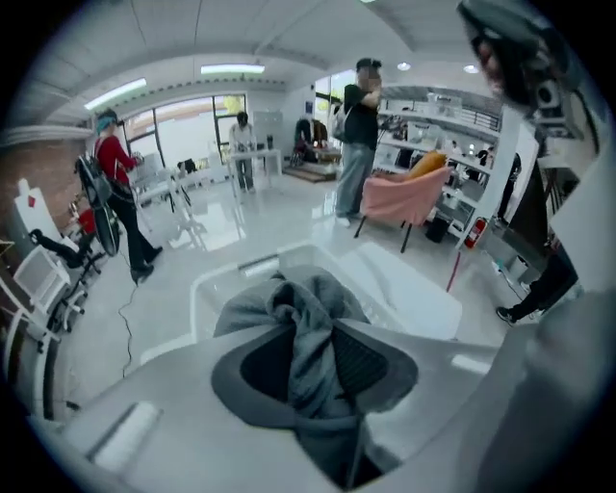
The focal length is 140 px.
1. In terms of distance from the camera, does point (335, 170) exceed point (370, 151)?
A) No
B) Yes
B)
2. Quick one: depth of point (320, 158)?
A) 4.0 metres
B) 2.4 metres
A)
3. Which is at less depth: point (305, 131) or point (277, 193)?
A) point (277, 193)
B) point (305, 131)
A)
